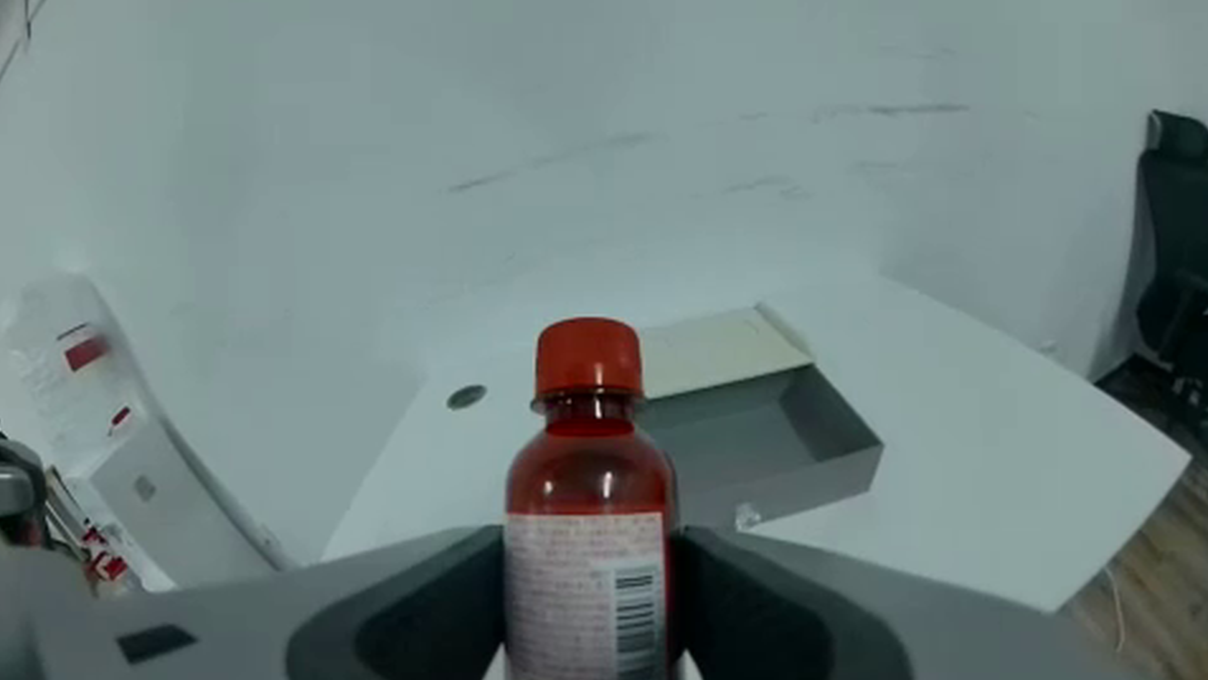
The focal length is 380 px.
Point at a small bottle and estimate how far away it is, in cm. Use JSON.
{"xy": [590, 572], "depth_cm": 7.3}
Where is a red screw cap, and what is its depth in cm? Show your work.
Position in the image: (590, 361)
Edge pixels: (535, 358), (637, 355)
Span in the image = sqrt((637 - 535)**2 + (358 - 355)**2) = 102 px
True span ~ 2.6 cm
Depth = focal length * true span / span in the image = 380 * 2.6 / 102 = 9.7 cm
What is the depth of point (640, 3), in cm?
42.3
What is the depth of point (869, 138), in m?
0.486
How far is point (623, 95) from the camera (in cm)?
47.8
